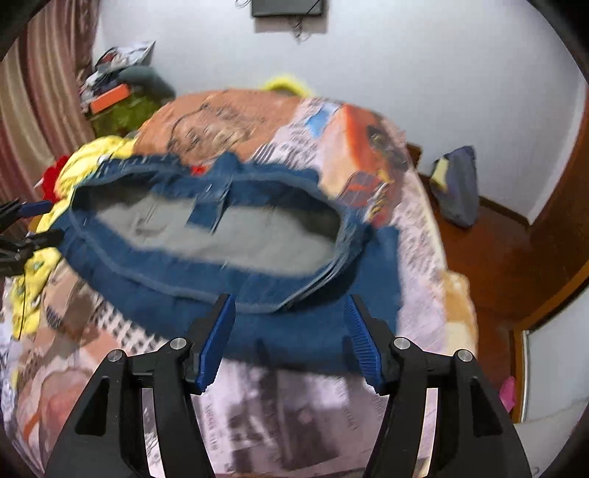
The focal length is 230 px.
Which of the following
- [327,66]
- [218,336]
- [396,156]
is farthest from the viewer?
[327,66]

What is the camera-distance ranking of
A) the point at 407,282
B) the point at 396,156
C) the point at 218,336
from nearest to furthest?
1. the point at 218,336
2. the point at 407,282
3. the point at 396,156

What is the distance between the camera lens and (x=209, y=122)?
0.53 m

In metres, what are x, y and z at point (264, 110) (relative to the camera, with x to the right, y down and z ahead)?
(-0.065, -0.395, 0.584)

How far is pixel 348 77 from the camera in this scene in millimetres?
990

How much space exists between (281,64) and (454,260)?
1.45 metres

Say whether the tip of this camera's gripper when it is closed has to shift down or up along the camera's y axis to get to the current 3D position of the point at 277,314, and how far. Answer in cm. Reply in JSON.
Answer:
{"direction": "down", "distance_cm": 2.9}

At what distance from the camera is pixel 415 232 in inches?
13.78

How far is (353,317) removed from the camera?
0.10 meters

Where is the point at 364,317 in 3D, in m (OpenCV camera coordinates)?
(0.034, 0.032, 0.094)

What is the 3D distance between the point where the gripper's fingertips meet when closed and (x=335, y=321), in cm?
9.1

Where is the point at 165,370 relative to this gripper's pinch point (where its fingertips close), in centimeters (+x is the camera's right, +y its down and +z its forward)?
(-4.2, 0.6, -7.0)

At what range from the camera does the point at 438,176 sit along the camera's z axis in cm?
107.5

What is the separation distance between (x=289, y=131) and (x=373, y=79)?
935 millimetres

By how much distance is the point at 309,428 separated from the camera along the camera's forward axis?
0.488ft

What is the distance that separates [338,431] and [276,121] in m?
0.65

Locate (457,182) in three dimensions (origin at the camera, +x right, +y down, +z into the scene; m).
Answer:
(0.984, -0.356, 1.009)

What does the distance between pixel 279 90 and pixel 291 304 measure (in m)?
1.38

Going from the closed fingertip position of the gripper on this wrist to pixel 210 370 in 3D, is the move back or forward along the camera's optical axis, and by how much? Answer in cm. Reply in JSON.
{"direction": "back", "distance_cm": 5.9}

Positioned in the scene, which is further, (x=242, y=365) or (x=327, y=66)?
(x=327, y=66)

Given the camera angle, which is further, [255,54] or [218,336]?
[255,54]

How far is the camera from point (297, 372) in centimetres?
18.3

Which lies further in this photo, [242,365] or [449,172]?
[449,172]

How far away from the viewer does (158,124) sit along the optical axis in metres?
0.50

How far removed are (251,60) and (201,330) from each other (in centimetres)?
149.8

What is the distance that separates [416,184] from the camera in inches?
18.52

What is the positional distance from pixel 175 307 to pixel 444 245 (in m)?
1.24
